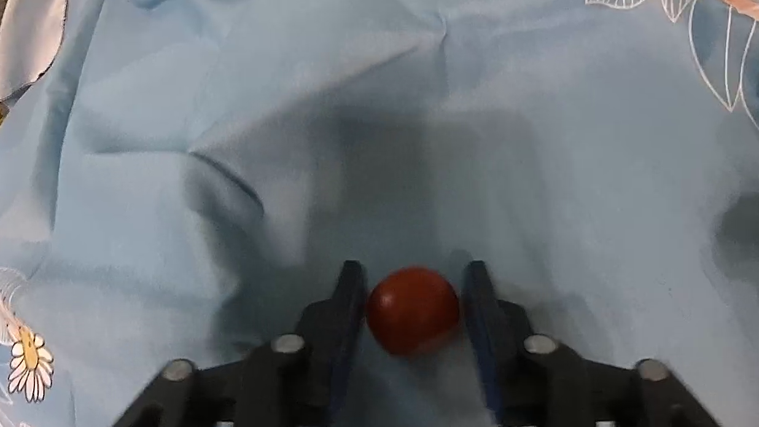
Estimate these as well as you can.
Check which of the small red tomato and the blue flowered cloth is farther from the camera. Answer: blue flowered cloth
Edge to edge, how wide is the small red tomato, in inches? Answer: 1.1
